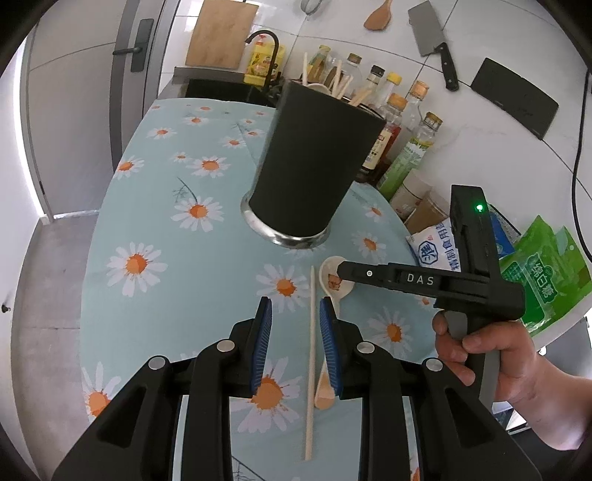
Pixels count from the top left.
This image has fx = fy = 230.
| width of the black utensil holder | 0.10 meters |
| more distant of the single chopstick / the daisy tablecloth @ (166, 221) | the daisy tablecloth |
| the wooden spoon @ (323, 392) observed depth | 0.16 meters |
